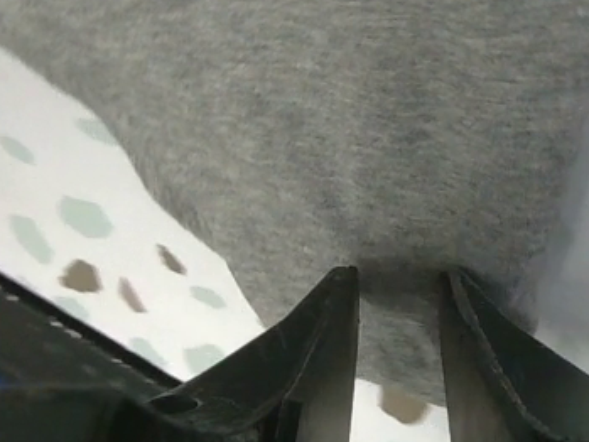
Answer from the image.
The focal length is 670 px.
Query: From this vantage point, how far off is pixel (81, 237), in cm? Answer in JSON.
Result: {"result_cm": 21.3}
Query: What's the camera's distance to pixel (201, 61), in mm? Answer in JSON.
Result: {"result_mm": 151}
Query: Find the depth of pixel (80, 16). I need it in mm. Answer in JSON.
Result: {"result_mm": 160}
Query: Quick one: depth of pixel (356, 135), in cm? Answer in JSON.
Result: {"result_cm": 13.9}
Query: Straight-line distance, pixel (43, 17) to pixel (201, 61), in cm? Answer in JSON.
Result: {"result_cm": 4.3}
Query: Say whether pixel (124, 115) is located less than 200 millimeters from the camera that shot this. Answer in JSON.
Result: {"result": true}
